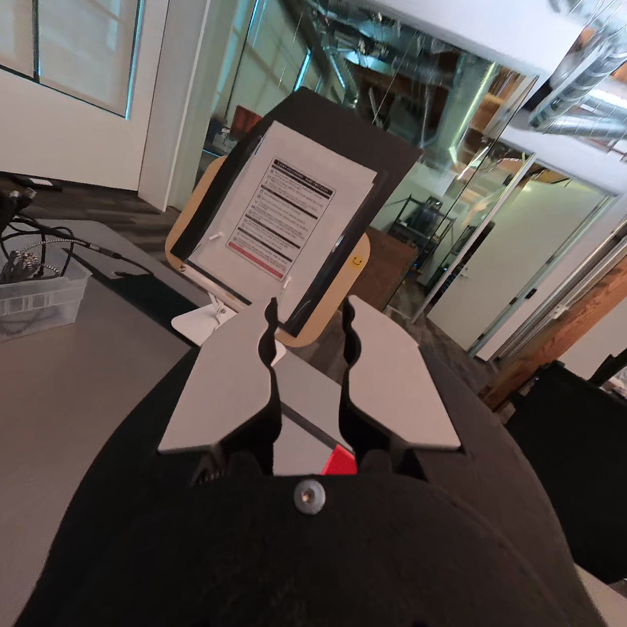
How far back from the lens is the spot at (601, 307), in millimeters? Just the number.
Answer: 2121
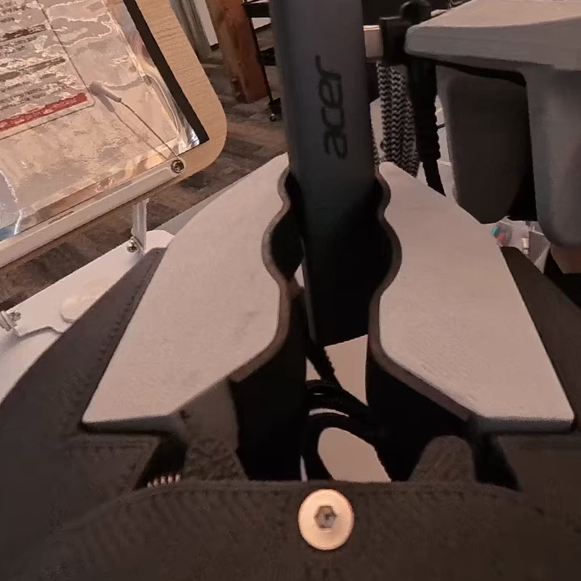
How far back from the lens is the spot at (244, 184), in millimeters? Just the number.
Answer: 113
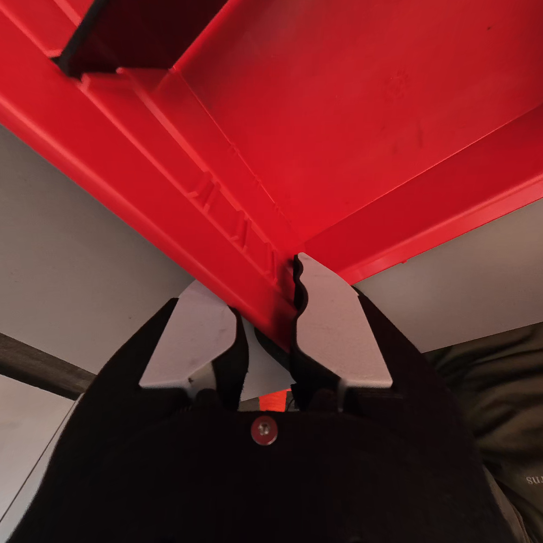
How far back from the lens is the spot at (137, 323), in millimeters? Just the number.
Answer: 254
